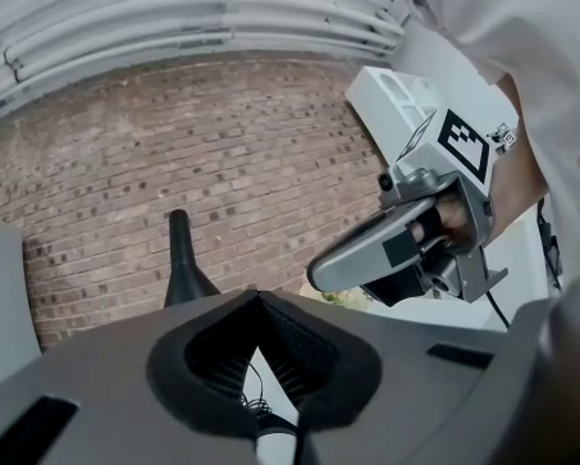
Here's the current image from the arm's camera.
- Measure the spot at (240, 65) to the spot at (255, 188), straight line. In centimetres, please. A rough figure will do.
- 98 cm
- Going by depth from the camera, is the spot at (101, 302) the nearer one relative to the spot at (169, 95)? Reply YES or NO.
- YES
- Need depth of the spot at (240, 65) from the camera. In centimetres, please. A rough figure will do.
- 102 cm
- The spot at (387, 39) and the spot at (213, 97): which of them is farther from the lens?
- The spot at (387, 39)
